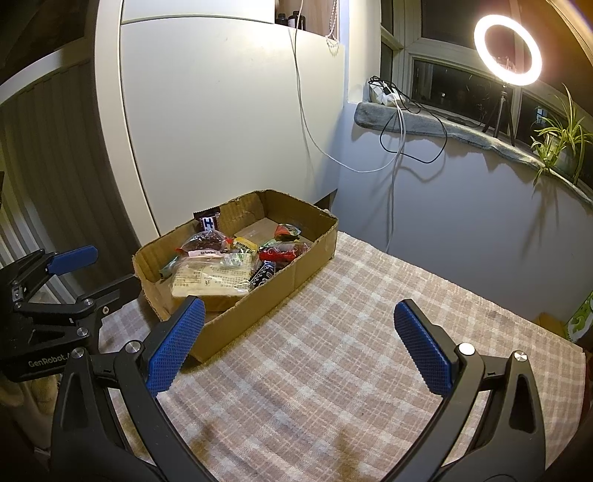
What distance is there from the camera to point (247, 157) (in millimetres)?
442

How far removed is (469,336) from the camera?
21.8cm

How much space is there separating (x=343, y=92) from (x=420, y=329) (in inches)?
28.64

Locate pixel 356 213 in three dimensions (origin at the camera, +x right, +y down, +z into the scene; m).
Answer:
(0.218, -0.078, 0.826)

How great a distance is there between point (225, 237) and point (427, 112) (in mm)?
662

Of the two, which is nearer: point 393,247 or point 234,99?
point 234,99

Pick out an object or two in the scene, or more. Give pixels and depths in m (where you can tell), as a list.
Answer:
- ring light [508, 50]
- red packet [278, 254]: 0.276 m
- shallow cardboard box [297, 276]: 0.276 m
- plant [560, 137]
- checked tablecloth [334, 371]: 0.208 m
- bagged bread loaf [211, 280]: 0.253 m

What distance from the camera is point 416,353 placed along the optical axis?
0.257ft

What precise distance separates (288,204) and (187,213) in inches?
7.28

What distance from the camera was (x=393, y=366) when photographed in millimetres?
205

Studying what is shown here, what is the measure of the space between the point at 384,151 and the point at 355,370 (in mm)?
633

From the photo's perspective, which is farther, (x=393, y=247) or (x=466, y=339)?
(x=393, y=247)

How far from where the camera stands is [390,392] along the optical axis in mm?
181

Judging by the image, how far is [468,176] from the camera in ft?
1.647

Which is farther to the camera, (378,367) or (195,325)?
(378,367)

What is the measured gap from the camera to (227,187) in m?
0.435

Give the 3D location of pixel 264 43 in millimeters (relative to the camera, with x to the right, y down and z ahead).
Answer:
(-66, -381, 333)

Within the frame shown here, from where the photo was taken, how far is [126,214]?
276mm
